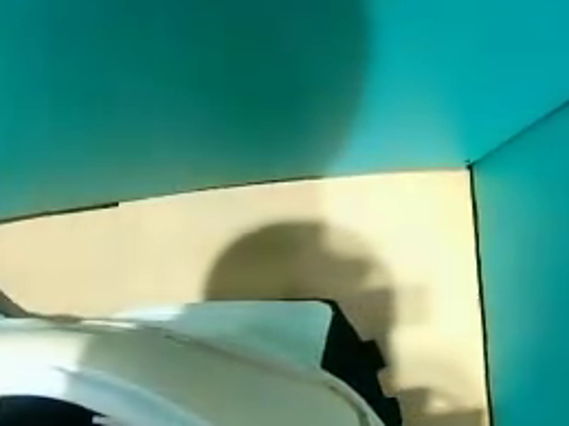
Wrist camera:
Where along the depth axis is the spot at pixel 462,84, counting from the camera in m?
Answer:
Estimated at 0.107 meters.
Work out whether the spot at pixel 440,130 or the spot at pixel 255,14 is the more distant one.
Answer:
It would be the spot at pixel 440,130.
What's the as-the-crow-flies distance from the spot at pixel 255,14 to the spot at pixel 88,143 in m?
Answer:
That's roughly 0.067 meters.
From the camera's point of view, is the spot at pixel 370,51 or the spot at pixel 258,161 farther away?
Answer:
That would be the spot at pixel 258,161.
